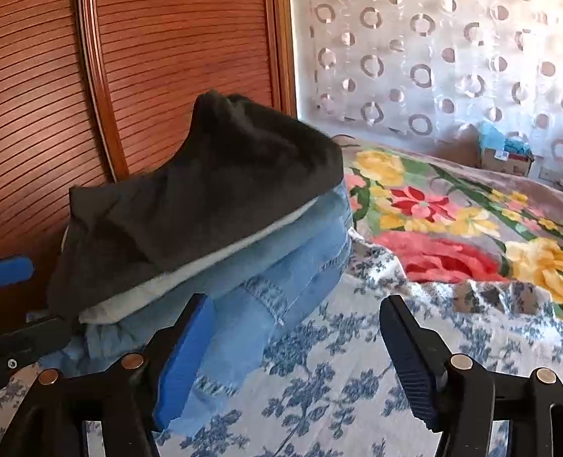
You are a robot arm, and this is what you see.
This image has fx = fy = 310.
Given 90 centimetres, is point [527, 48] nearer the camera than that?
No
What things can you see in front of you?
I can see a stack of folded clothes, a bed with a leaf-patterned sheet, a colorful floral blanket, a tissue box, a patterned curtain and a brown slatted panel.
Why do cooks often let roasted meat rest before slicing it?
Resting helps the meat keep more of its juices when it is cut.
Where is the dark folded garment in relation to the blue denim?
The dark folded garment is on top of the blue denim in the stack.
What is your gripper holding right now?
Nothing, it's empty.
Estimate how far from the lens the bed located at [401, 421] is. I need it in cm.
Roughly 19.7 centimetres.
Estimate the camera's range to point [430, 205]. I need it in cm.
It's about 92.6 centimetres away.
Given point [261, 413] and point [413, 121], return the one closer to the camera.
Point [261, 413], I think.
